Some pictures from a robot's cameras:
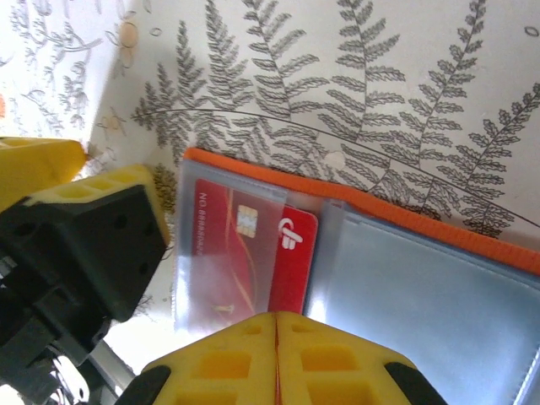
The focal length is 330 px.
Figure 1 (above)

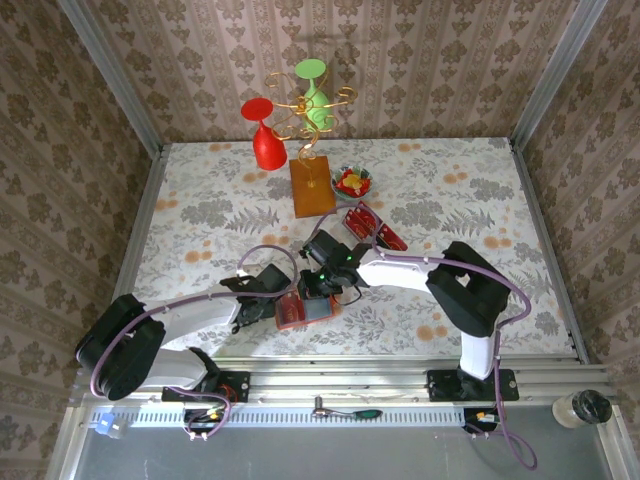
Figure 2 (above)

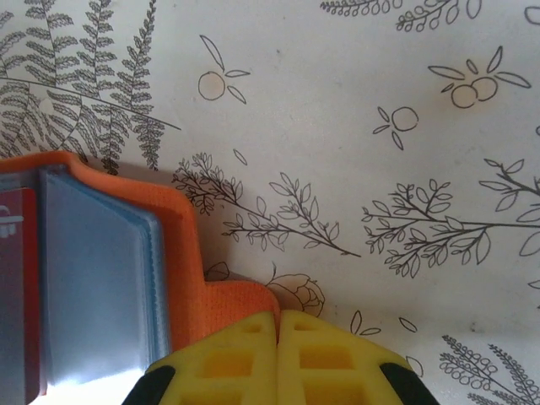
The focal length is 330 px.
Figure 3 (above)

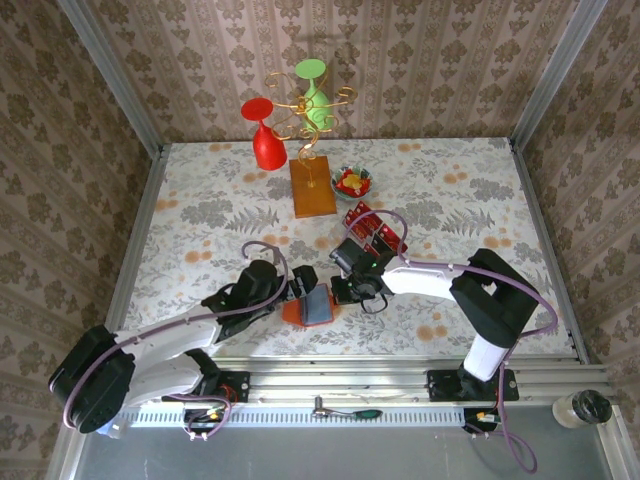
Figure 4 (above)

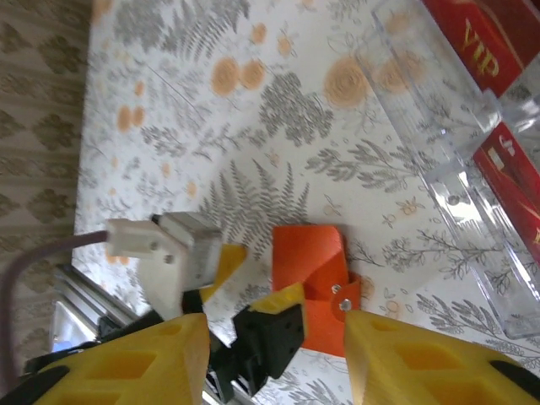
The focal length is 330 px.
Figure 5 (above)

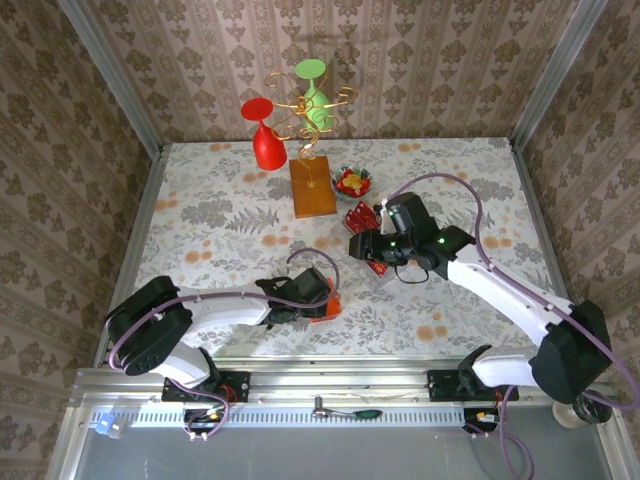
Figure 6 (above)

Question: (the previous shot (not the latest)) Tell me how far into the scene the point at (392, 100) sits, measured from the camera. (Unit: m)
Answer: About 0.240 m.

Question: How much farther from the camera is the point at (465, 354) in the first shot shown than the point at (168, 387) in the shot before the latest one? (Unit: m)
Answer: 0.033 m.

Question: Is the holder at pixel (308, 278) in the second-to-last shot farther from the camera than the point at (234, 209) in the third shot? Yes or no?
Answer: Yes.

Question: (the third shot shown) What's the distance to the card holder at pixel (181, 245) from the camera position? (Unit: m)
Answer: About 0.095 m.

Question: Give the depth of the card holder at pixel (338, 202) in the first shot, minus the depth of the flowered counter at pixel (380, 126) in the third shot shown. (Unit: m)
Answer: 0.029 m.

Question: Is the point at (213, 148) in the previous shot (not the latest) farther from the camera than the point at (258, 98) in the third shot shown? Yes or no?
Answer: Yes.

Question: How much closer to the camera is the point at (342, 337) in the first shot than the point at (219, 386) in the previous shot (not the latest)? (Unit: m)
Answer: 0.145 m.

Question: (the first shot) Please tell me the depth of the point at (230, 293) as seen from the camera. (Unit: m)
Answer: About 0.142 m.

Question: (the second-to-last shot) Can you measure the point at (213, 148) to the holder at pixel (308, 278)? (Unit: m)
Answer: About 0.178 m.

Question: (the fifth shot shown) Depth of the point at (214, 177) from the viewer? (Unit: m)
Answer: About 0.361 m.

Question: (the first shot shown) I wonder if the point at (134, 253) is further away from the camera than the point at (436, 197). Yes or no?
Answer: Yes.

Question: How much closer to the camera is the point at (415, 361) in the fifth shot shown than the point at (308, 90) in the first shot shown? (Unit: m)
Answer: 0.036 m.

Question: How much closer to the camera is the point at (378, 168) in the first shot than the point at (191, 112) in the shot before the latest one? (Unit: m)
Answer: 0.285 m.

